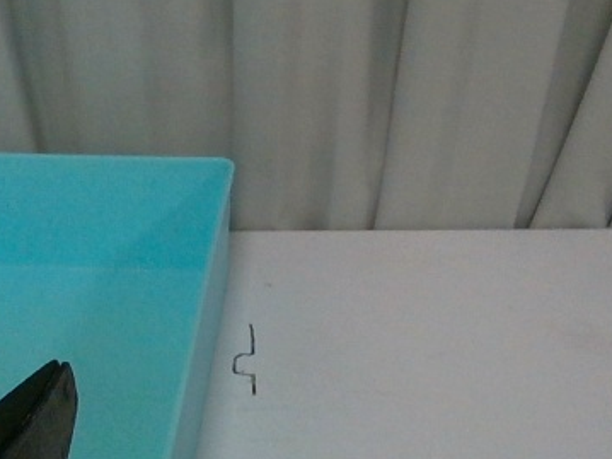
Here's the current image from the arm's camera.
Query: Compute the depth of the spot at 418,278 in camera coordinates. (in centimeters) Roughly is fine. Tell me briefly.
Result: The distance from the camera to the spot at 418,278 is 56 cm.
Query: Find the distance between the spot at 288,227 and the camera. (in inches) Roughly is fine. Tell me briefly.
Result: The spot at 288,227 appears at a camera distance of 24 in.
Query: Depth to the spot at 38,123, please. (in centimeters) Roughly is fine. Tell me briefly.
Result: From the lens, the spot at 38,123 is about 53 cm away.
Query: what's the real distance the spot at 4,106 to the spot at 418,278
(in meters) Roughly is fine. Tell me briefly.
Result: The Euclidean distance from the spot at 4,106 to the spot at 418,278 measures 0.35 m.
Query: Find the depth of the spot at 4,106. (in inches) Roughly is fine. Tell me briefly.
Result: Seen from the camera, the spot at 4,106 lies at a depth of 20 in.
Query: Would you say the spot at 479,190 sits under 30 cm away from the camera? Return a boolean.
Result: False
